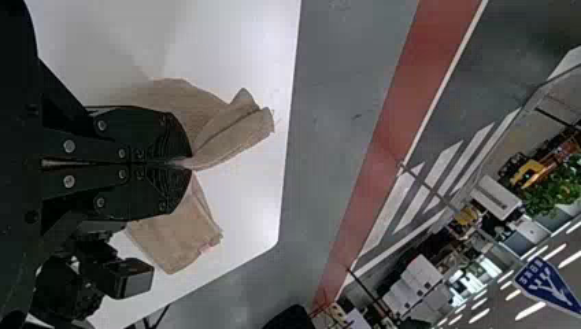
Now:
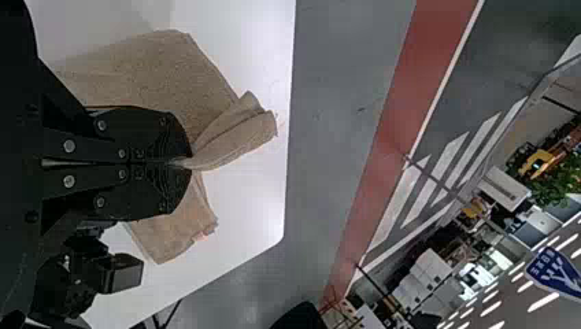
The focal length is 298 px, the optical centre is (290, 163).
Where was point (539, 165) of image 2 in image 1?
[530, 175]
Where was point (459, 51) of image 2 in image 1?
[456, 61]
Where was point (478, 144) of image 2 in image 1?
[472, 153]
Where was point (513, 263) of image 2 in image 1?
[502, 271]
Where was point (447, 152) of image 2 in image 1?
[441, 160]
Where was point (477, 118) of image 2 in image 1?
[471, 128]
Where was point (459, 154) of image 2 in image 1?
[453, 162]
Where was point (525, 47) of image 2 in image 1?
[520, 59]
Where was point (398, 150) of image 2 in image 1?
[392, 156]
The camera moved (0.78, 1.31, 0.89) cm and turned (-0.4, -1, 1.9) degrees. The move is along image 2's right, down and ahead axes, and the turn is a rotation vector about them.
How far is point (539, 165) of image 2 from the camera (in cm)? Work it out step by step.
Match in image 1: (530, 175)
Lens distortion: small
Corrected for the turn = (530, 175) rotated by (0.4, 1, -1.9) degrees = (539, 165)
Disparity in x = 539 − 539 = 0 px, too small to triangulate
Estimated depth ≈ 749.2 cm
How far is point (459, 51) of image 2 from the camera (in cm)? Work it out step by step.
Match in image 1: (456, 61)
Lens distortion: small
Corrected for the turn = (456, 61) rotated by (0.4, 1, -1.9) degrees = (460, 52)
Disparity in x = 460 − 459 = 1 px, too small to triangulate
Estimated depth ≈ 277.6 cm
